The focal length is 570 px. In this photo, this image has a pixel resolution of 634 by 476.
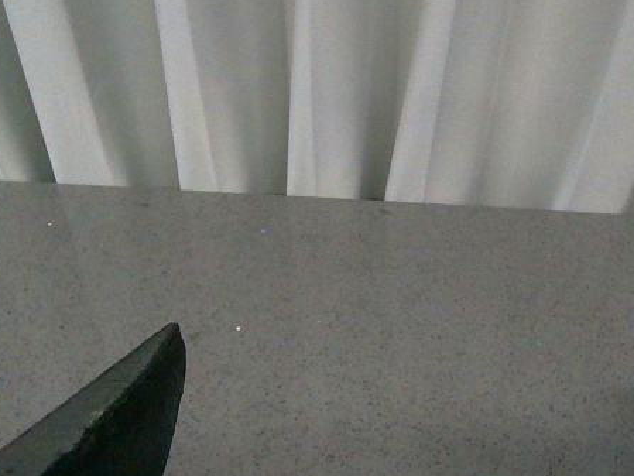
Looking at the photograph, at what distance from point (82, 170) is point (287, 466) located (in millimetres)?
489

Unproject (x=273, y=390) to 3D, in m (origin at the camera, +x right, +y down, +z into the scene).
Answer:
(-0.033, 0.116, 0.436)

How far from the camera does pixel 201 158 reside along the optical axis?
0.676m

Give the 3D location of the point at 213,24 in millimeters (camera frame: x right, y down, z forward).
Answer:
(-105, -219, 582)

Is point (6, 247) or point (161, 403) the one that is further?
point (6, 247)

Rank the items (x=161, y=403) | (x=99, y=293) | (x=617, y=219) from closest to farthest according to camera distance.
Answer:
(x=161, y=403), (x=99, y=293), (x=617, y=219)

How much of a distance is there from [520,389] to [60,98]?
571 mm

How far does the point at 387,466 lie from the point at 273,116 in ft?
1.414

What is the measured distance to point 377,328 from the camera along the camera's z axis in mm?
493

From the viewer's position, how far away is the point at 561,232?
0.618 m

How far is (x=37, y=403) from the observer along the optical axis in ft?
1.419

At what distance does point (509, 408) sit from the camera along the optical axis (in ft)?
1.356

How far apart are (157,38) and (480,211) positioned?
413 millimetres

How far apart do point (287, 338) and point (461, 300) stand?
6.55 inches

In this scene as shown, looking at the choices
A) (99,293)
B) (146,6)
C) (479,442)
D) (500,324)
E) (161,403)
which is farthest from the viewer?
(146,6)

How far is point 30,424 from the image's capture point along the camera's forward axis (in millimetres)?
416

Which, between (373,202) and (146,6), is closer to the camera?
(146,6)

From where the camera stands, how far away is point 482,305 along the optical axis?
513 millimetres

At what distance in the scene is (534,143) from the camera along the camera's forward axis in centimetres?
62.5

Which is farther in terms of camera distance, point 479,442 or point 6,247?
point 6,247

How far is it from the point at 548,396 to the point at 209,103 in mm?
449

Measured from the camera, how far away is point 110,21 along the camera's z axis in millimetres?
616

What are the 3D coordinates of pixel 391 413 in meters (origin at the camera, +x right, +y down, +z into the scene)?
(0.055, 0.129, 0.414)
